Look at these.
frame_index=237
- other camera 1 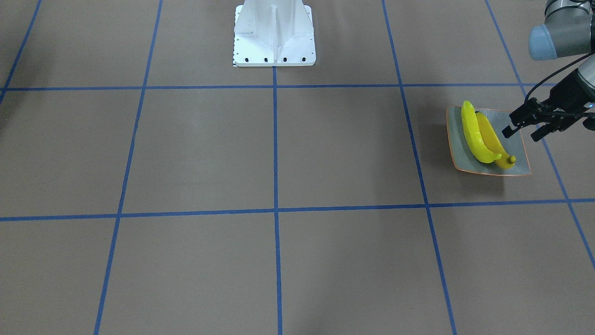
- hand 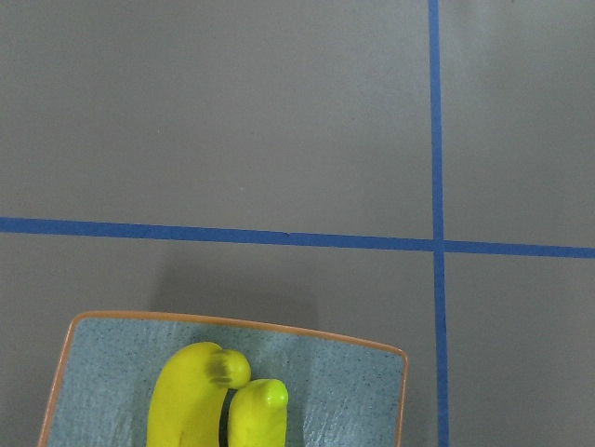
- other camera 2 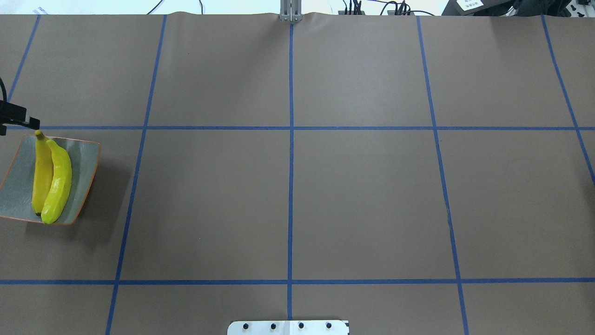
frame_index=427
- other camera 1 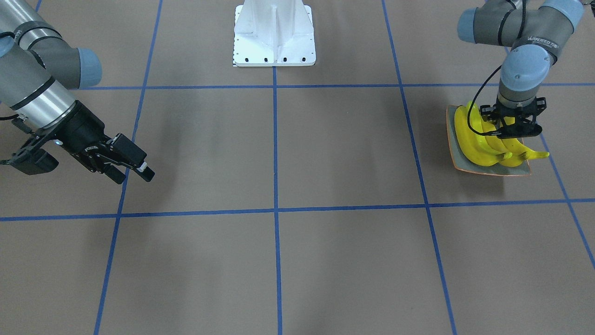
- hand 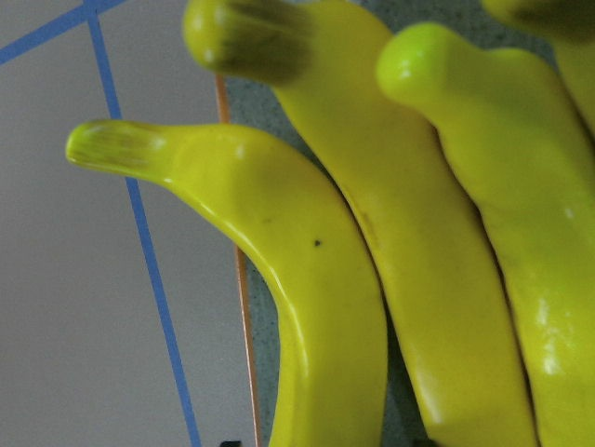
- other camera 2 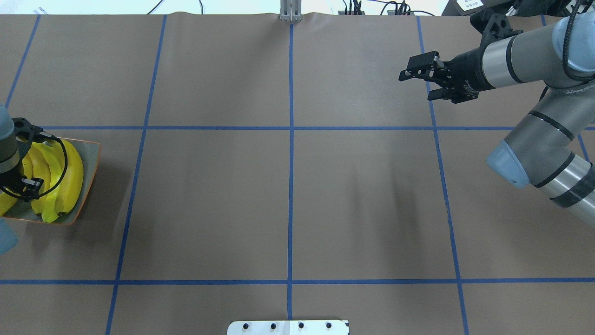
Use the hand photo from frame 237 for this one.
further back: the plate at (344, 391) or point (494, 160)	point (494, 160)
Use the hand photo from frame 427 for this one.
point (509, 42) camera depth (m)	0.119
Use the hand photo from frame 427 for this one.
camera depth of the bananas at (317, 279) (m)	0.116
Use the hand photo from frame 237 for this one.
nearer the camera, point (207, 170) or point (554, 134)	point (207, 170)
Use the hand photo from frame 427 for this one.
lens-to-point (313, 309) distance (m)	0.115
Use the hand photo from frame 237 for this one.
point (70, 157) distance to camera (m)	0.308
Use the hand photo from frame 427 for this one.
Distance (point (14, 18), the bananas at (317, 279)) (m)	0.314
